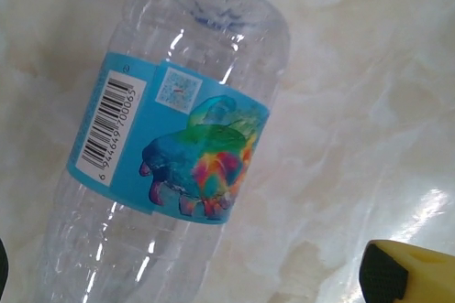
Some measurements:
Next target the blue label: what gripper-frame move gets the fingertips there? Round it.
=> Left: 1 centimeter; up: 1 centimeter; forward: 3 centimeters.
